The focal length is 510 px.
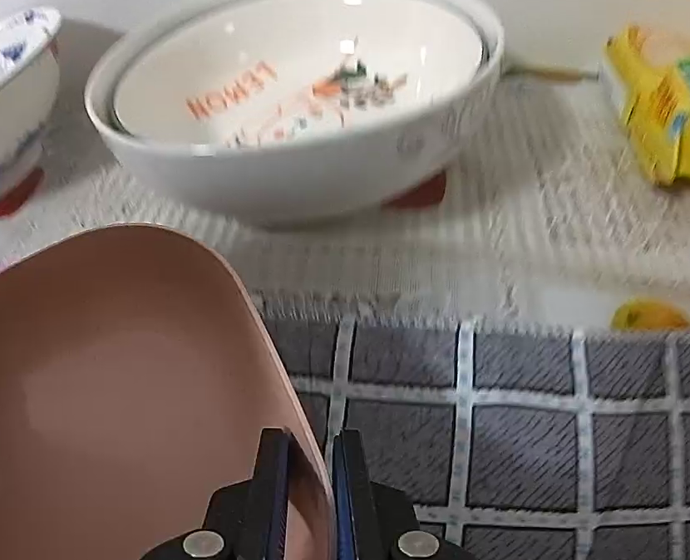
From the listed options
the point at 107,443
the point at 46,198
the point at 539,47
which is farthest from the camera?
the point at 539,47

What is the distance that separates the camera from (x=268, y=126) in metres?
0.261

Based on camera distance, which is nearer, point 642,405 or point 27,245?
point 642,405

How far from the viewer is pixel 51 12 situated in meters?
0.274

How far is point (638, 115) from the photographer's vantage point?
232mm

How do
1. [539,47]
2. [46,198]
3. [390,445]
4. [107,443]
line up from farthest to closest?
[539,47], [46,198], [390,445], [107,443]

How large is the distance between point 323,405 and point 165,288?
0.066 metres

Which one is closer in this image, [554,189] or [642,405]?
[642,405]

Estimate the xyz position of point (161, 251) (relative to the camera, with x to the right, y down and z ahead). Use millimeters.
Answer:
(-54, -9, 144)

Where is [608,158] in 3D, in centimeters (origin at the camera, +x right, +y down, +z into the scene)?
(14.4, -6.8, 24.8)

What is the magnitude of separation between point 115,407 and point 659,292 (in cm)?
21.2

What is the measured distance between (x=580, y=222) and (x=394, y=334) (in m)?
0.111

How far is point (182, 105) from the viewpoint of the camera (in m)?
0.263

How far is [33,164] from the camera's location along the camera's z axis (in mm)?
297

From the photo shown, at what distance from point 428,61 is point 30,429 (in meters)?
0.250

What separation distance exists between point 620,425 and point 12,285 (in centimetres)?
20.9

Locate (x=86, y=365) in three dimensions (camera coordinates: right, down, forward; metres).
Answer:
(-0.084, 0.027, 0.149)

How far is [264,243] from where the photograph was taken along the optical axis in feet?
0.736

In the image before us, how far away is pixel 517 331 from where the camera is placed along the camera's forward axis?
17.4 centimetres

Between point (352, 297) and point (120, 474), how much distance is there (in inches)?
4.09

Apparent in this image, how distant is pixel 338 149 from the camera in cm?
16.4

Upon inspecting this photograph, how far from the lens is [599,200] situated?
0.228m

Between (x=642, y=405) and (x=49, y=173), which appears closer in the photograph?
(x=642, y=405)
